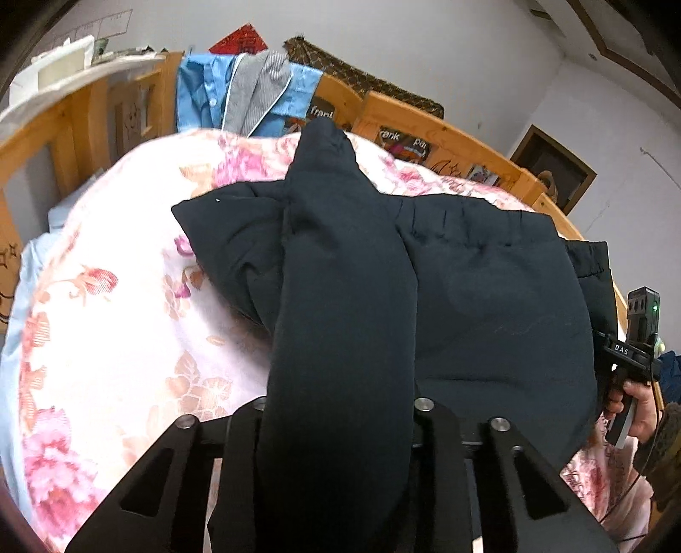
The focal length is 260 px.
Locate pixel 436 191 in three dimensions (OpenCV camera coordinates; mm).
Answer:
(144, -141, 363)

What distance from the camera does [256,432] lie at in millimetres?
67

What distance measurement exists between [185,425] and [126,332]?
10.6 centimetres

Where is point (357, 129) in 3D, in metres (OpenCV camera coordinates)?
(0.025, -0.271, 0.398)

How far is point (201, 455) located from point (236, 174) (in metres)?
0.279

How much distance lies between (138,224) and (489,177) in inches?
27.41

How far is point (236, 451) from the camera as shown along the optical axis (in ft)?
0.187

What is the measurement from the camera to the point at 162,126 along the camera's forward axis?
51.9 cm

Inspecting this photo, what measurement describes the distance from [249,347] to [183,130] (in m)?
0.737

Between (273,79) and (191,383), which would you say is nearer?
(191,383)

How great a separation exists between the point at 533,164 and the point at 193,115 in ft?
9.826

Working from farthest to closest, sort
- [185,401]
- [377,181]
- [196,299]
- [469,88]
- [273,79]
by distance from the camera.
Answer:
[469,88], [273,79], [377,181], [196,299], [185,401]

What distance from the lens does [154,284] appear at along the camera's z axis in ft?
0.493

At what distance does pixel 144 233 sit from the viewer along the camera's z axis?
16.6cm

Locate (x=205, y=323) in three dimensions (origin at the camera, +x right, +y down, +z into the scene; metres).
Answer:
(-0.094, 0.027, 0.157)

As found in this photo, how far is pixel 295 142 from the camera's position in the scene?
32.6 centimetres

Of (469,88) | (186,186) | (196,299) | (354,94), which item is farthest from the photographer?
(469,88)

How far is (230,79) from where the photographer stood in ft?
1.593

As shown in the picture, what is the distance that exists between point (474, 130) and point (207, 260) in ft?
8.587

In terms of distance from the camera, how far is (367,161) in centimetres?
33.2

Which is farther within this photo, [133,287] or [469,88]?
[469,88]

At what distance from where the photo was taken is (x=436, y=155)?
0.464m
